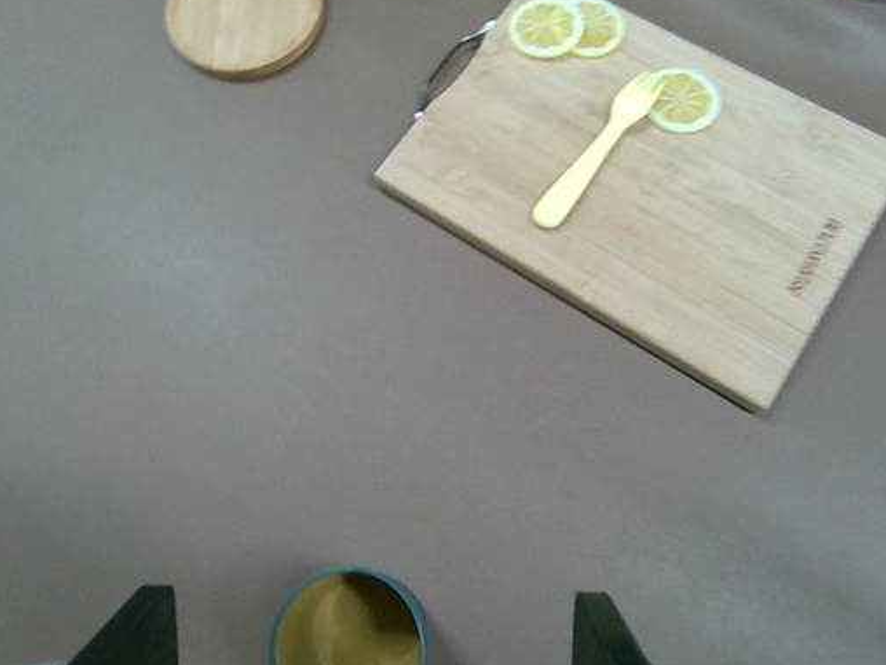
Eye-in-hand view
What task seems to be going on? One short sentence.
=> A gripper seems to be reaching for the cup.
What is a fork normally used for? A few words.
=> Picking up and eating food
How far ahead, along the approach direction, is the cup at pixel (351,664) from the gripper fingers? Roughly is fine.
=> approximately 25 cm
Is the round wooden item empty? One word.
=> Yes
